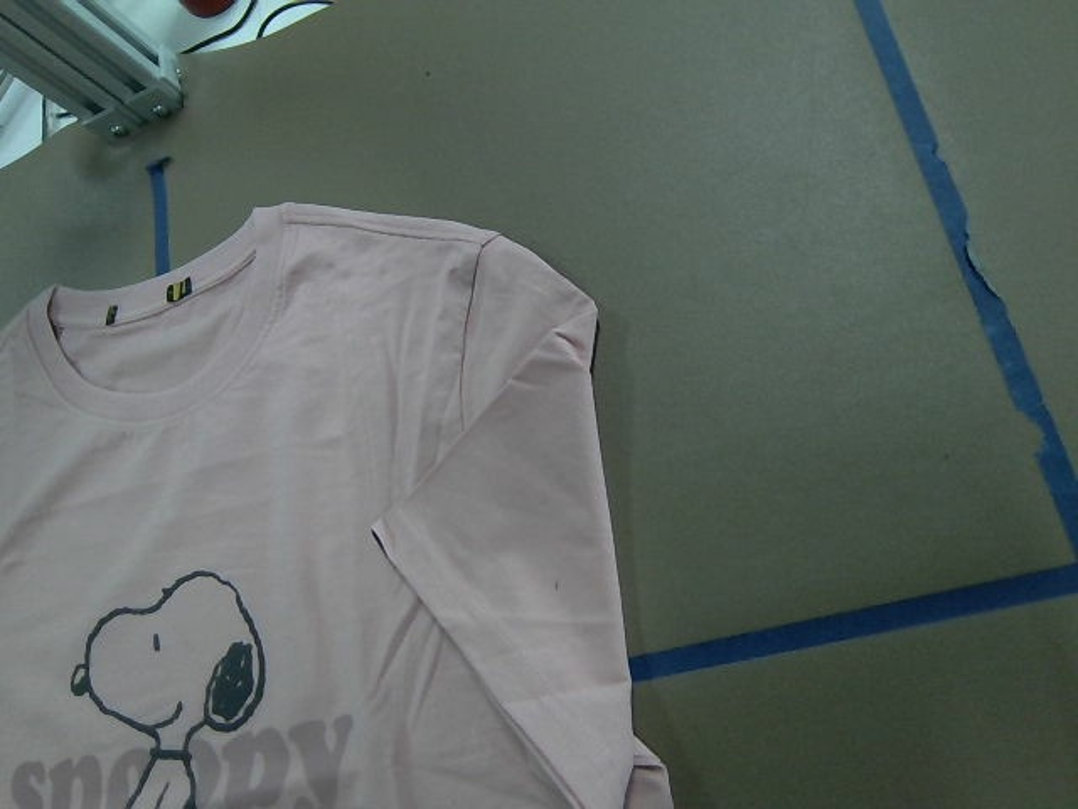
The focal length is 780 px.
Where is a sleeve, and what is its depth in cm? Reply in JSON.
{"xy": [499, 538], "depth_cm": 34.8}
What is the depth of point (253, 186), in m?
0.46
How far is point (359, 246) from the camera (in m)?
0.42
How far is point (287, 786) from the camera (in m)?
0.35
